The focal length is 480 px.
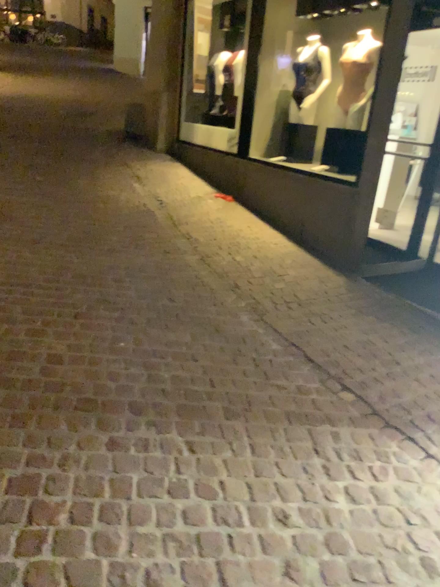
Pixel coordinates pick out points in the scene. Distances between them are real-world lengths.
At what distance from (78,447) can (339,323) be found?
6.44 feet

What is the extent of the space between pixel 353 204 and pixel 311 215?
547 mm

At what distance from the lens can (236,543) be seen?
1.56 m

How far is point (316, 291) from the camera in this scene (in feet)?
11.8

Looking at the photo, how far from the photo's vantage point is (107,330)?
2607 millimetres

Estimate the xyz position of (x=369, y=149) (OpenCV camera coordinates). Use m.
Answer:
(1.18, -1.08, 3.78)

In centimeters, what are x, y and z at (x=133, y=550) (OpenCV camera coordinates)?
(-26, 79, 145)

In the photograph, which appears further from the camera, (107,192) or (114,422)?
(107,192)

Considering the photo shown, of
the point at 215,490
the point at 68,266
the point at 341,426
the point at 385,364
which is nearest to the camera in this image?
the point at 215,490

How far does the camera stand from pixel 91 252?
11.7ft

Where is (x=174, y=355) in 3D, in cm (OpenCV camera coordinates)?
(-24, 36, 253)

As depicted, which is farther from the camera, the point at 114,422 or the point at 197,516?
the point at 114,422

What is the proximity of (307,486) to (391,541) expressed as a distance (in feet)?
1.11

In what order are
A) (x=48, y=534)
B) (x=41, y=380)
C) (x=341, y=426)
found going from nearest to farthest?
(x=48, y=534)
(x=41, y=380)
(x=341, y=426)

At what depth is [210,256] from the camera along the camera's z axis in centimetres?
394

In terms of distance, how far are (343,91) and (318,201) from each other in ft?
3.64

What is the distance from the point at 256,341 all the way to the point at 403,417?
0.89 m

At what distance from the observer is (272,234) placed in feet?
15.4

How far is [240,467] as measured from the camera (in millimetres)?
1880

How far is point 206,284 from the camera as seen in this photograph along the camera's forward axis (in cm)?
345

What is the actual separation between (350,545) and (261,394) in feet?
2.78

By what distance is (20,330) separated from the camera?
2.43 metres

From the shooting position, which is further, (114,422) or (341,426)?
(341,426)
